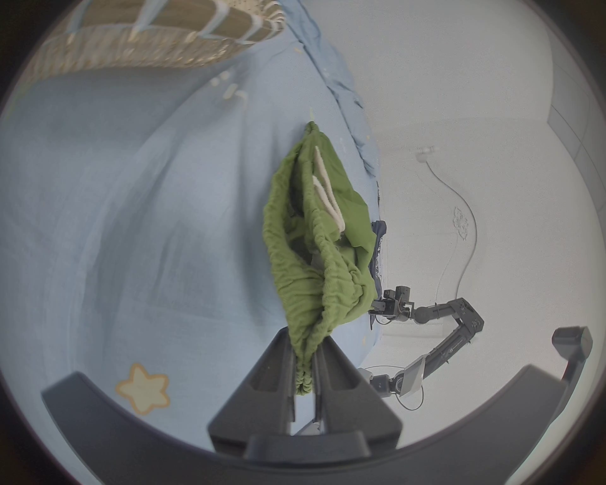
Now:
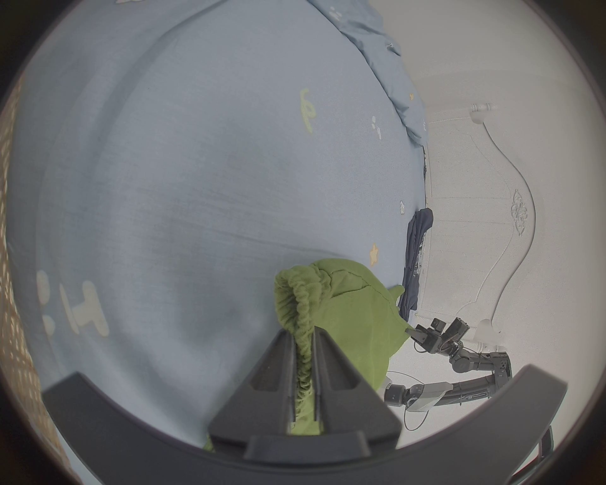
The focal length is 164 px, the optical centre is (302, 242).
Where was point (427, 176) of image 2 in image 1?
[381, 204]
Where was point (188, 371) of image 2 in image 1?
[256, 169]
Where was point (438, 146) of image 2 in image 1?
[390, 181]
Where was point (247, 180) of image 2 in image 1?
[293, 123]
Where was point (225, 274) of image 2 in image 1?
[284, 144]
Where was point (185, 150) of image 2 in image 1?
[278, 100]
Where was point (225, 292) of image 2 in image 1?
[282, 151]
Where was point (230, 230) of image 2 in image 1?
[288, 132]
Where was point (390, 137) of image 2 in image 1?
[351, 157]
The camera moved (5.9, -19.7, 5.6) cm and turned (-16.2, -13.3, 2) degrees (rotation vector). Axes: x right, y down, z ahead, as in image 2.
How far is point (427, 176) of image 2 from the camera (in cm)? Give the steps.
Match in image 1: (381, 204)
Lens distortion: too large to triangulate
Estimated depth: about 78.1 cm
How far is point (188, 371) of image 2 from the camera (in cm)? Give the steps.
Match in image 1: (256, 169)
Lens distortion: too large to triangulate
Estimated depth: about 7.7 cm
